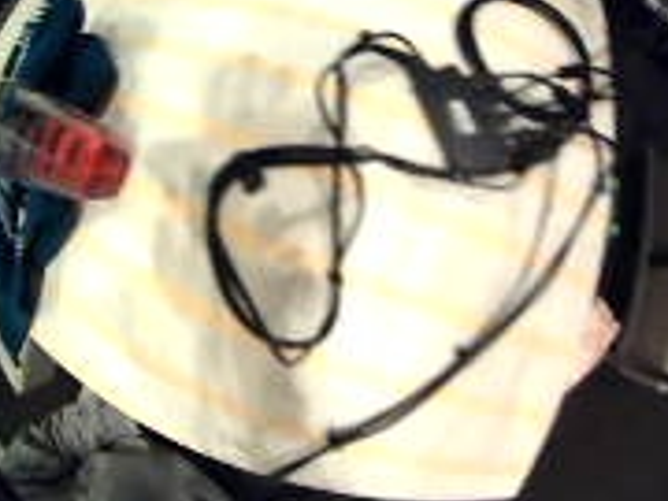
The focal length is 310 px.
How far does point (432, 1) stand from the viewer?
0.685 ft

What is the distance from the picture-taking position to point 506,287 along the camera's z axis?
218 millimetres

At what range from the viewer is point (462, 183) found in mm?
200

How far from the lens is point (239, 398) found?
21.8cm

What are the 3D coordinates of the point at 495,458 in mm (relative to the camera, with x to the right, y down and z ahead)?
(143, 205, 219)

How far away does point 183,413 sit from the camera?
0.718ft

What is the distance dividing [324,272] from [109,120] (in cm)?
24.0

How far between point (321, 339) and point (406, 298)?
68 millimetres

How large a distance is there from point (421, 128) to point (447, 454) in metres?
0.281

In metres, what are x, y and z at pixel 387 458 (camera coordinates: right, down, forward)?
(0.040, 0.179, 0.219)

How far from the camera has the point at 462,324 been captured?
218 mm

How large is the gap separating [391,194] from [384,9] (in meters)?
0.173

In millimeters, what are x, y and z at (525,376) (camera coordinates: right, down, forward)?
(163, 118, 220)

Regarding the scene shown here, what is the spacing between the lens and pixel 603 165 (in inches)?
8.25

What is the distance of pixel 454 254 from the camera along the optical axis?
219 millimetres

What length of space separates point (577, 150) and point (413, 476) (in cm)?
34.2

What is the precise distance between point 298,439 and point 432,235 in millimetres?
195

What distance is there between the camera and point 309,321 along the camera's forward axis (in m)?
0.217
